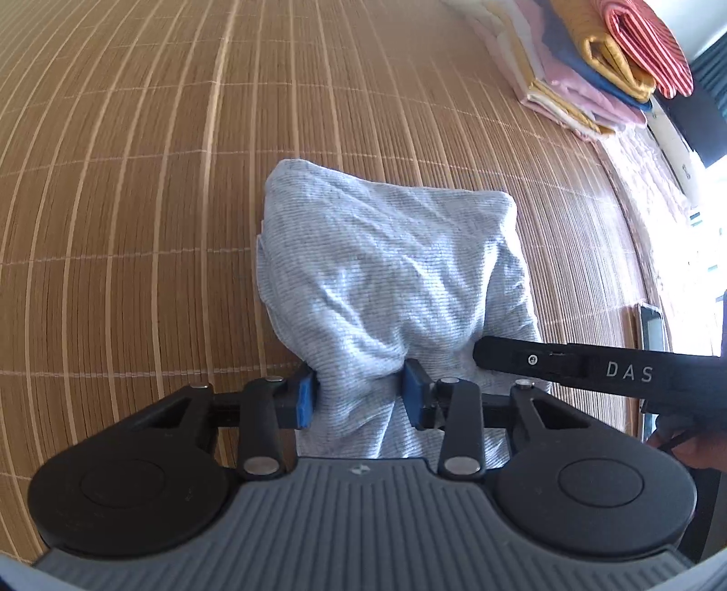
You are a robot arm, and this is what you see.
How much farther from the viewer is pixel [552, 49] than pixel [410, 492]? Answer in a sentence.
How much farther pixel [552, 49] is than pixel [410, 492] from the camera: 20.5 cm.
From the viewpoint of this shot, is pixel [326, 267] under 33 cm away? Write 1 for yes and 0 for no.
1
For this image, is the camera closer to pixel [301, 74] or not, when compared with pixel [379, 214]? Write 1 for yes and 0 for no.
0
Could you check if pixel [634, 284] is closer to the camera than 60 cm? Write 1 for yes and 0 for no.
1
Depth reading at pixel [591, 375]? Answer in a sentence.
The z-distance from the camera to pixel [591, 375] is 13.2 cm.
